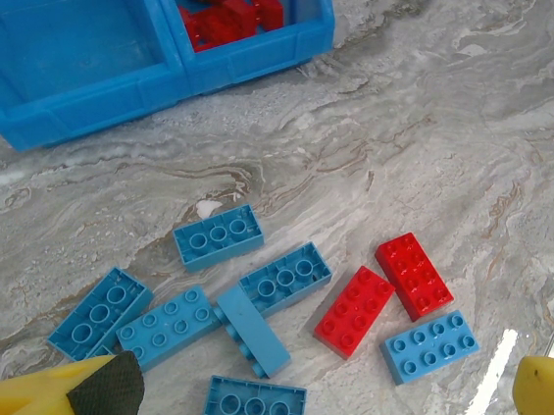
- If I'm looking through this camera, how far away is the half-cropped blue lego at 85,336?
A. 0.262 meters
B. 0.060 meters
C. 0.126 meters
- A
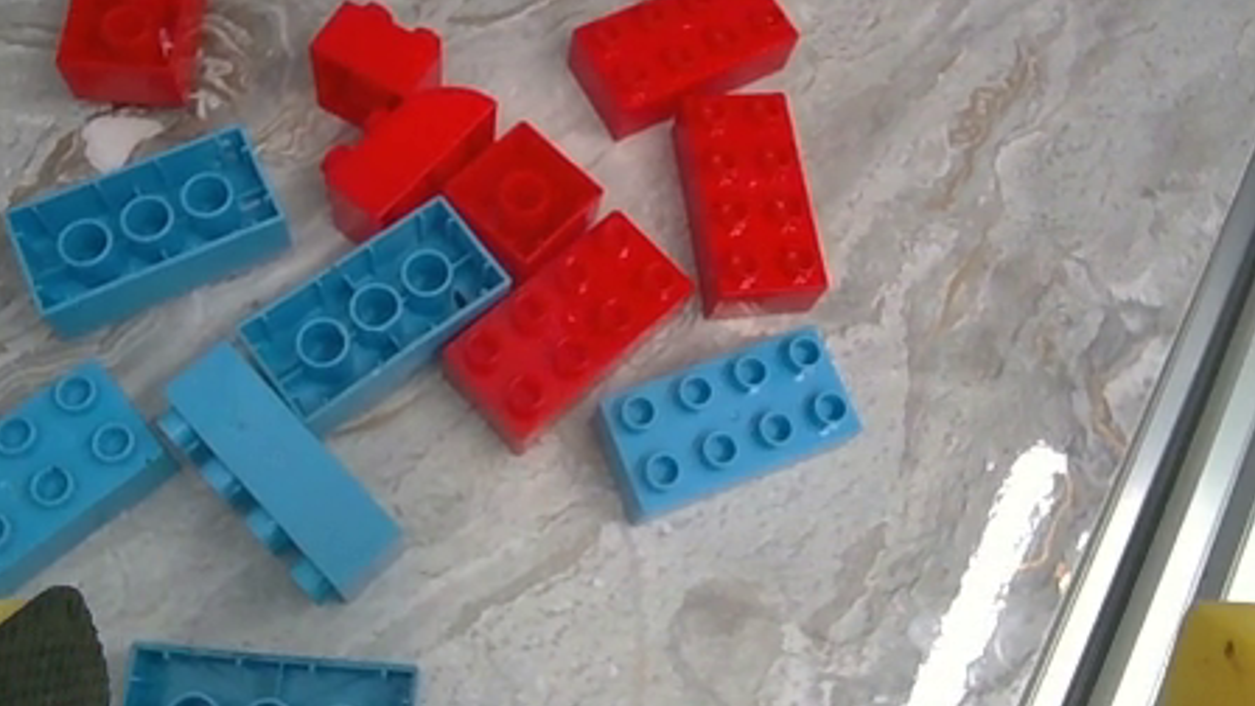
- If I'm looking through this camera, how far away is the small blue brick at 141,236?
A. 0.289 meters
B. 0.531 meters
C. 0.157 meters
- A
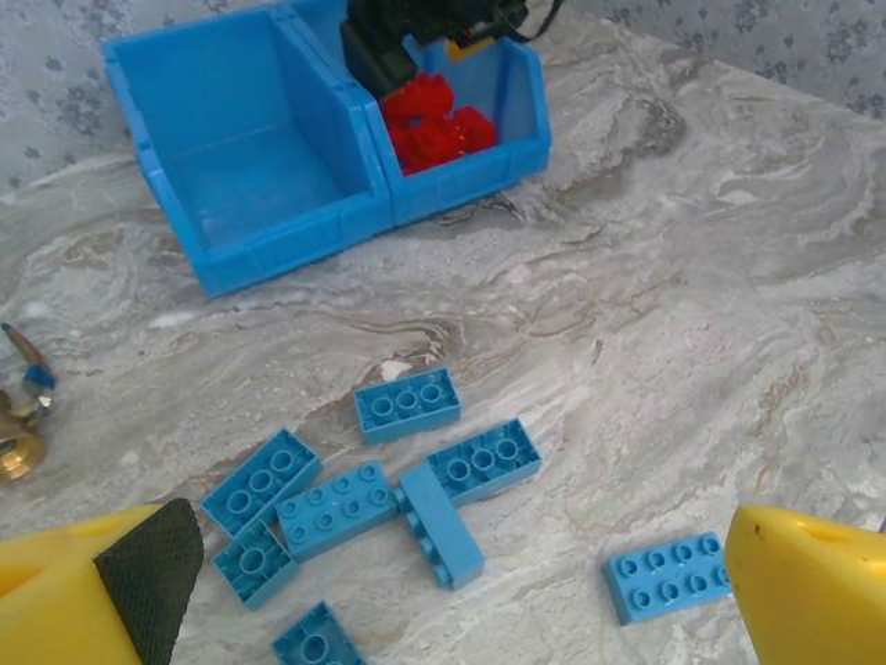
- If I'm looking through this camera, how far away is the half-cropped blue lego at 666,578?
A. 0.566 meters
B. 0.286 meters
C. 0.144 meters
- B
